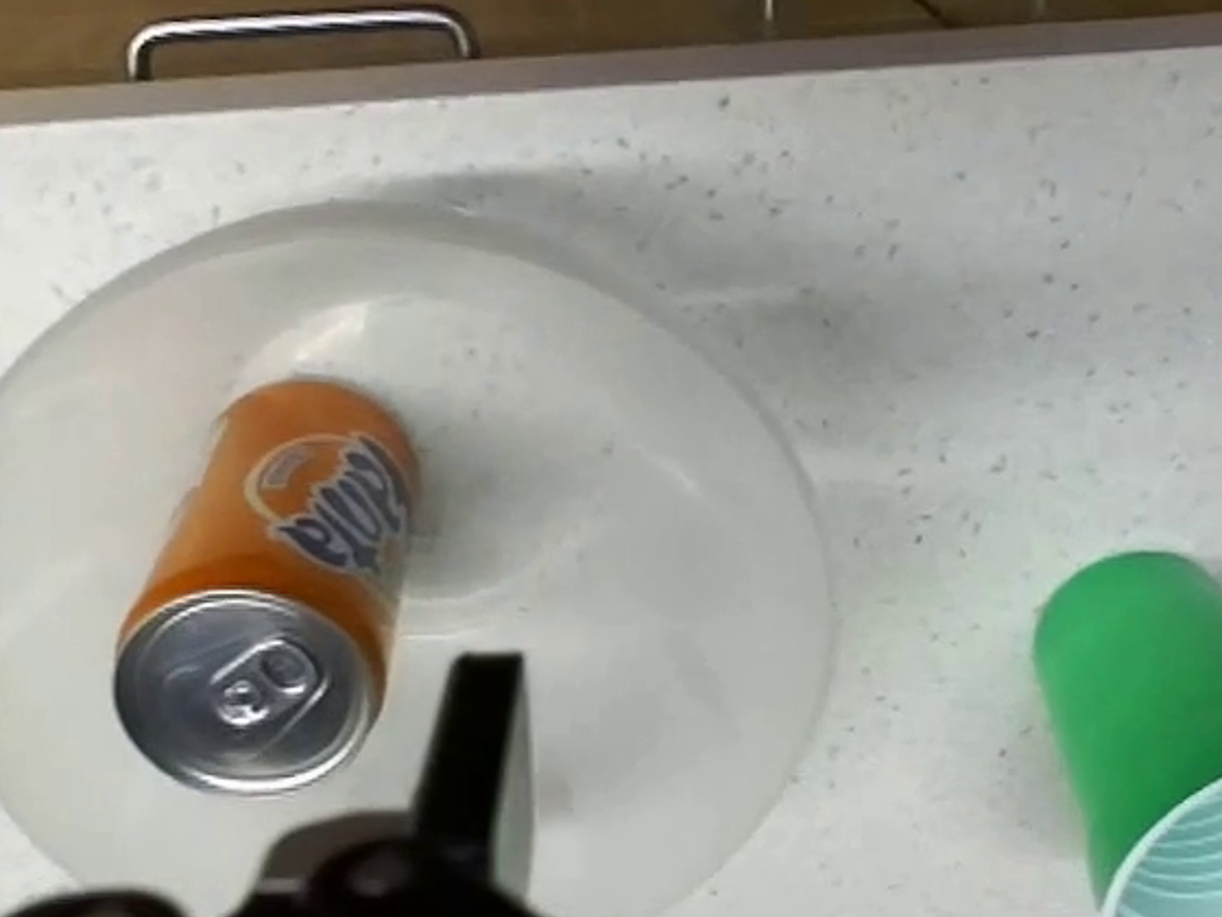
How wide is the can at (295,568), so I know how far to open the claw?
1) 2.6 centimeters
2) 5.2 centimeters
2
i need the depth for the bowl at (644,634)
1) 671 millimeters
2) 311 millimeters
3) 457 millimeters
3
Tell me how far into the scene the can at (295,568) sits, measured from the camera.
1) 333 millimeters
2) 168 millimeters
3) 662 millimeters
1
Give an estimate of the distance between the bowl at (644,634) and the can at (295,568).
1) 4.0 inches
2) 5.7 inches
2
